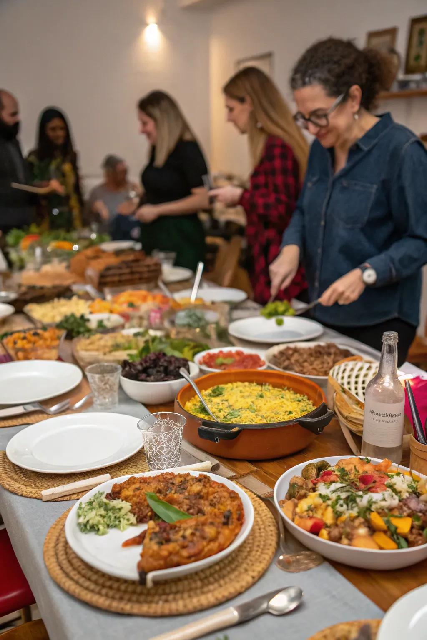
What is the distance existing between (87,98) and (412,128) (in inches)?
159

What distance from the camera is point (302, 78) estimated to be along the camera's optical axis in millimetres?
2332

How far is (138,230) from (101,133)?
80.8 inches

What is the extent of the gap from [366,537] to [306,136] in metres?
5.71

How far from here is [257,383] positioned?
170 cm

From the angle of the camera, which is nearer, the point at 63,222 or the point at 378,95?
the point at 378,95

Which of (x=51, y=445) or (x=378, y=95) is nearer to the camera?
(x=51, y=445)

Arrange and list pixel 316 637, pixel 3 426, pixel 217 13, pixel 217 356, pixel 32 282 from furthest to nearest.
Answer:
1. pixel 217 13
2. pixel 32 282
3. pixel 217 356
4. pixel 3 426
5. pixel 316 637

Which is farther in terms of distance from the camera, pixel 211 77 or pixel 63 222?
pixel 211 77

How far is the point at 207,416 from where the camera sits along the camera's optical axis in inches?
57.2

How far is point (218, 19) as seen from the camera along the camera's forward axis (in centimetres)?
764

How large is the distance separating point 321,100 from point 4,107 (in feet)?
14.6

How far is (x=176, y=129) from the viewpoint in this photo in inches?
168

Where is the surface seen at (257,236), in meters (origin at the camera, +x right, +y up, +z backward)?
(0.27, 0.51, -3.51)

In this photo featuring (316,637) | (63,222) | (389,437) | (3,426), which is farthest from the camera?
(63,222)

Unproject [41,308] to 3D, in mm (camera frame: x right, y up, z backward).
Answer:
(-797, 55, -2686)

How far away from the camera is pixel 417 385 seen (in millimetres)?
1461

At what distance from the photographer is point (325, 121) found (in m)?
2.34

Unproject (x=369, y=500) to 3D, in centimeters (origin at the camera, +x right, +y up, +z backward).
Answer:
(27, -32, -102)

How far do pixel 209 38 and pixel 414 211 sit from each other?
6568mm

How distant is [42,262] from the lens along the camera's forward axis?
3674 millimetres

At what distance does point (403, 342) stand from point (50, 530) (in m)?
1.90

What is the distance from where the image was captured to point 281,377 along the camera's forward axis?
1679mm
